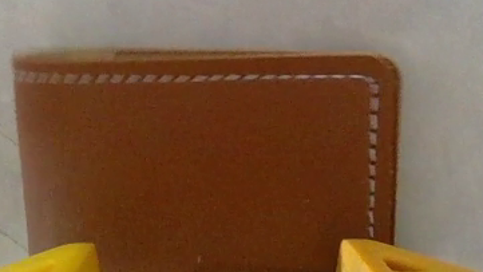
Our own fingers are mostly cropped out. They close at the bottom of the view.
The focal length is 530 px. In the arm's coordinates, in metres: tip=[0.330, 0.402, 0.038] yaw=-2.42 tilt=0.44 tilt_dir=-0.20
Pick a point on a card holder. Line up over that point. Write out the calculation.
Card holder: at (201, 178)
Going straight down, the gripper lands at: (222, 261)
Gap right in the image ≈ -0.004 m
Gap up in the image ≈ 0.015 m
Image right, in the arm's axes = (cos(yaw), sin(yaw)) = (cos(-2.42), sin(-2.42)) = (-0.751, -0.661)
Image up, in the arm's axes = (-sin(yaw), cos(yaw)) = (0.661, -0.751)
Move = gap right · image right + gap up · image up = -0.004 · (-0.751, -0.661) + 0.015 · (0.661, -0.751) = (0.013, -0.009) m
Goal = tip + move = (0.330, 0.402) + (0.013, -0.009) = (0.343, 0.393) m
Length of the move = √(0.013² + (-0.009)²) = 0.016 m
Lined up to begin with (within 0.02 m)? 0.016 < 0.02, so yes
